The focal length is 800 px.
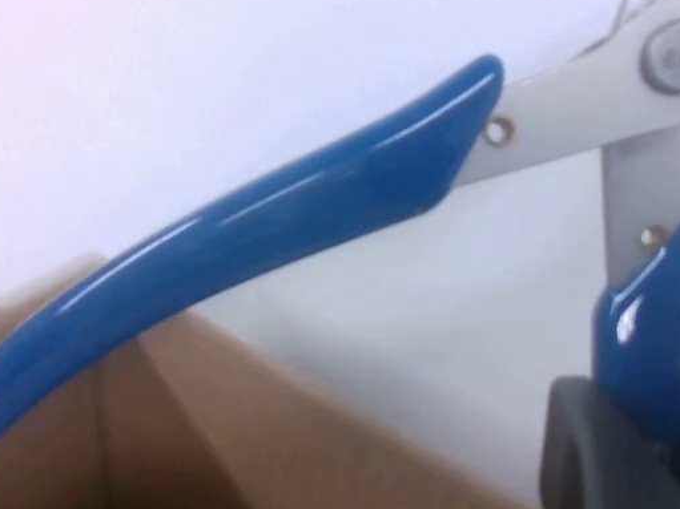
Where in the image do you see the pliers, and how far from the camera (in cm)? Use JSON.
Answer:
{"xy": [252, 238], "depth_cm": 12.1}

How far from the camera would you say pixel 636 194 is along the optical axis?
12.3 centimetres

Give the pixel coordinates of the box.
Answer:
(252, 492)

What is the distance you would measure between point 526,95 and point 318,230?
3.6 cm

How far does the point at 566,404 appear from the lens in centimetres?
11.4

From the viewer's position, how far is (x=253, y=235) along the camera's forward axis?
121 mm

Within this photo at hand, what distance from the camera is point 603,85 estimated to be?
0.116 metres

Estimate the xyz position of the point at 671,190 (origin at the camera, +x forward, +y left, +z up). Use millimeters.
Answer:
(123, -50, 10)

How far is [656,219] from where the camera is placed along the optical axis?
0.407 ft

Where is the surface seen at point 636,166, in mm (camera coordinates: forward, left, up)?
(122, -45, 13)

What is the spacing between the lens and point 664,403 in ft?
0.376

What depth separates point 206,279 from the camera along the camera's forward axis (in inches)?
4.89

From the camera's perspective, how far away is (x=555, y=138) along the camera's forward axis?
0.390ft
